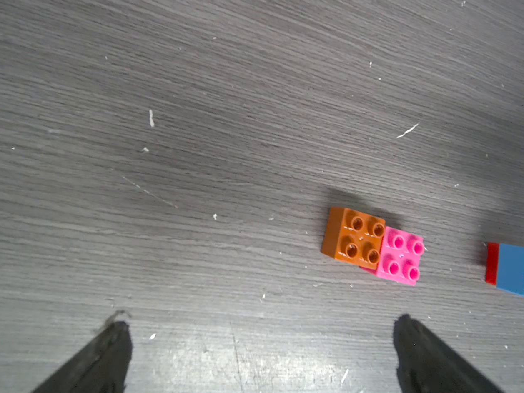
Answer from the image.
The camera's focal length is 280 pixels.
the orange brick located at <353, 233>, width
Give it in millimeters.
It measures about 36 mm.
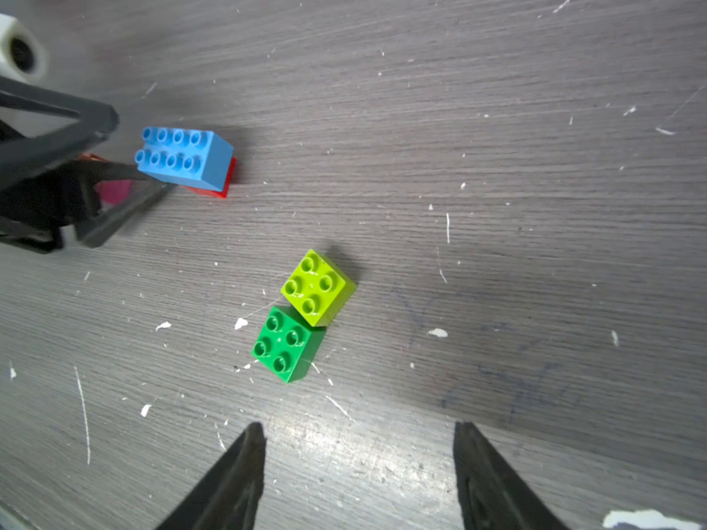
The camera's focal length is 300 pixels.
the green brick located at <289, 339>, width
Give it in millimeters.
It measures about 36 mm.
